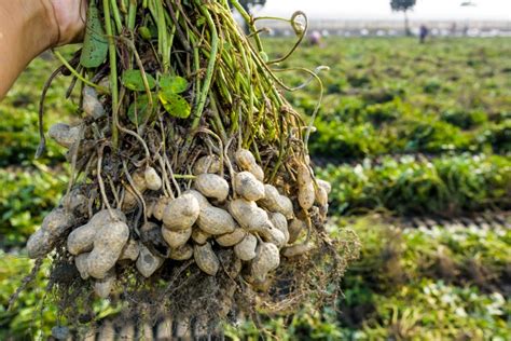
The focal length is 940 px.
> Would a ruler show the green leaf seen at (137,80) as wider than 3 cm?
No
> Give me the longest visible dimension of the green leaf seen at (137,80). I need it in centimetres. Leave out the unit.
2.4
> what length is the cluster of peanuts
I need it in centimetres. Leave out the unit.
21.6
> What gripper opening do I need for the peanut shell seen at (206,259)? I need it in centimetres. Leave out the unit.
1.4
